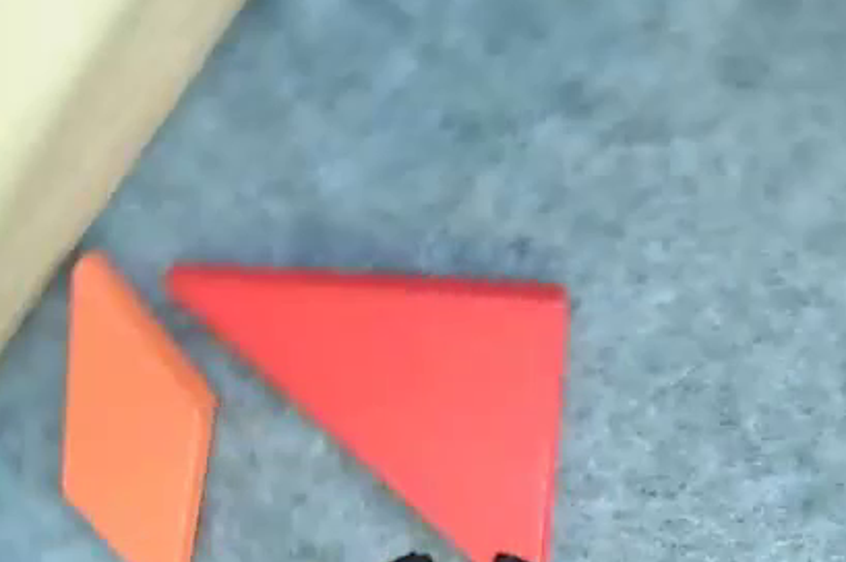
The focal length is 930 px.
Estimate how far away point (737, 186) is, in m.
0.155
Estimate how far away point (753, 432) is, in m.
0.175
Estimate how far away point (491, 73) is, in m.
0.150
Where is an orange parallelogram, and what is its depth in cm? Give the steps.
Position in the image: (133, 420)
Opposite edges: (65, 426), (212, 432)
Apparent span = √((212 - 65)² + (432 - 426)²) = 147 px
Real span ≈ 2.8 cm
Depth = focal length × real span / apparent span = 930 × 2.8 / 147 = 17.7 cm
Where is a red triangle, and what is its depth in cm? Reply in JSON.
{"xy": [412, 389], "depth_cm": 16.7}
